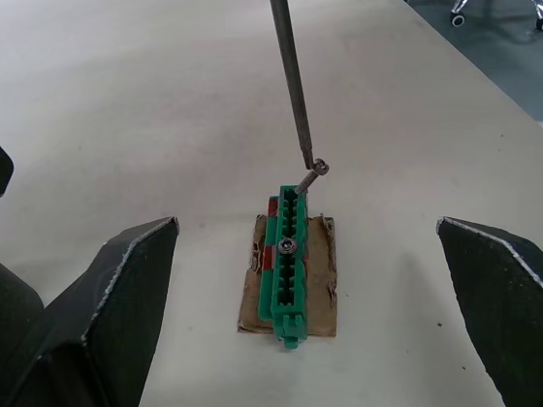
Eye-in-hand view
Input: please estimate depth for the green block at pixel (287, 264)
Answer in cm.
Output: 10.9 centimetres
Input: please estimate depth for the screw at pixel (322, 167)
Answer in cm.
Output: 10.8 centimetres
Input: please estimate depth for the surface at (294, 293)
Answer in cm.
Output: 10.1 centimetres
Input: please estimate depth for the surface at (344, 288)
Answer in cm.
Output: 11.9 centimetres
Input: please estimate depth for the surface at (136, 163)
Answer in cm.
Output: 16.9 centimetres
Input: please estimate depth for the surface at (408, 196)
Answer in cm.
Output: 13.8 centimetres
Input: Please identify which of the surface at (39, 235) and the surface at (161, 283) is nearest the camera.
Output: the surface at (161, 283)
Input: Compute the norm of the vector from the screw at pixel (322, 167) to the green block at pixel (287, 264). Answer in cm.
Output: 2.9 centimetres
